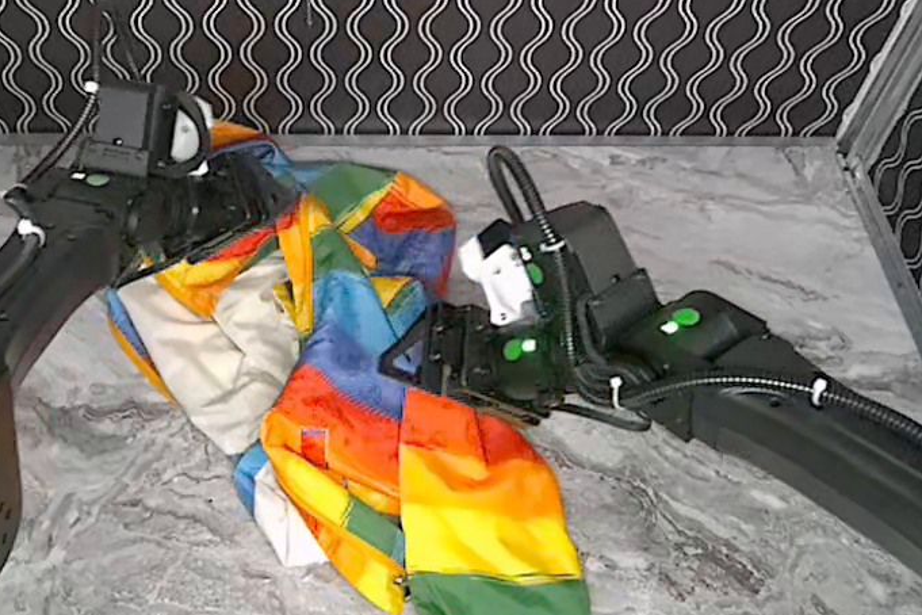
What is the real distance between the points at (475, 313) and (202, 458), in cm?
35.8
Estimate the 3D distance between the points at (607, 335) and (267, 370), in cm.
43.0
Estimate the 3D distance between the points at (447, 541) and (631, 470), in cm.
20.2
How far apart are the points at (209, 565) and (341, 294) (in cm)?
27.1
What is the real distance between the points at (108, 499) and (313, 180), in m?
0.386
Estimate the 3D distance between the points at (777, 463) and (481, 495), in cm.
38.3
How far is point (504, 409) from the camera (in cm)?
74.1
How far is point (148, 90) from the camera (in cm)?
75.6
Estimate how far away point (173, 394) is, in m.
0.989
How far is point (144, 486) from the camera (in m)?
0.946
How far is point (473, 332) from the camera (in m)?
0.725
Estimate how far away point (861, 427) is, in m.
0.516
